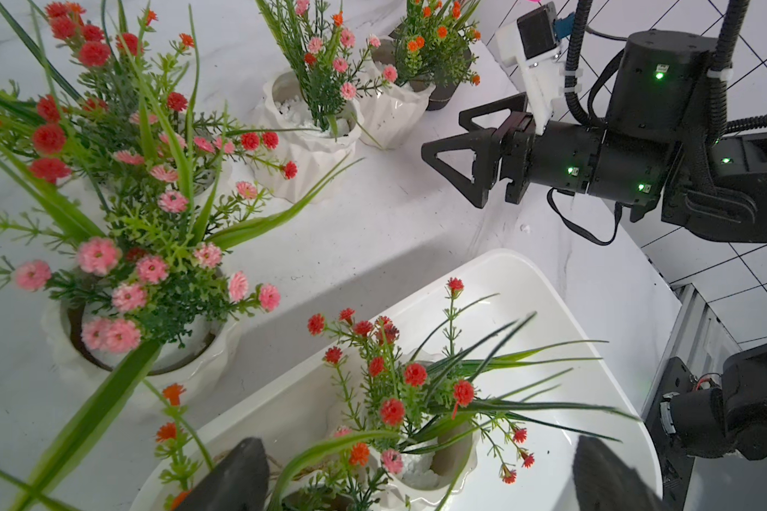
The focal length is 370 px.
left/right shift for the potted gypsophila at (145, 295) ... 9cm left
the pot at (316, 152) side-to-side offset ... 8cm left
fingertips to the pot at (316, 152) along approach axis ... 24cm
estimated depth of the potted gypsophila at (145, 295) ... 13cm
